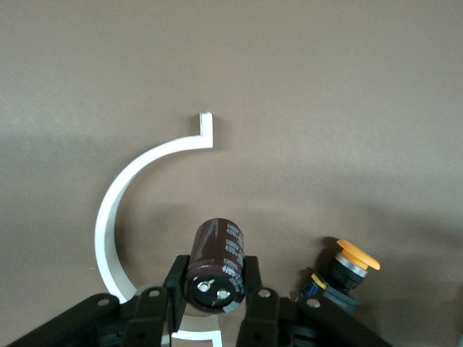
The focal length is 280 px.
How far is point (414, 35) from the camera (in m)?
0.247
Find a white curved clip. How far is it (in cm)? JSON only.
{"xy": [118, 283], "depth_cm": 21.0}
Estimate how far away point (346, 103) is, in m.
0.242
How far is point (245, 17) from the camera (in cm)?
22.6
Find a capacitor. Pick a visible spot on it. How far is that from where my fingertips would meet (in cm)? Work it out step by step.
Where the fingertips would meet: at (216, 282), depth ≈ 16.4 cm
Capacitor: at (214, 285), depth ≈ 12.6 cm
Ahead = object depth - fingertip depth = 12.6 - 16.4 = -3.8 cm
Right of the fingertips ≈ 0.2 cm
Down from the fingertips ≈ -1.3 cm
Straight-line distance = √(ahead² + right² + down²) = √((-3.8)² + 0.2² + (-1.3)²) = 4.0 cm
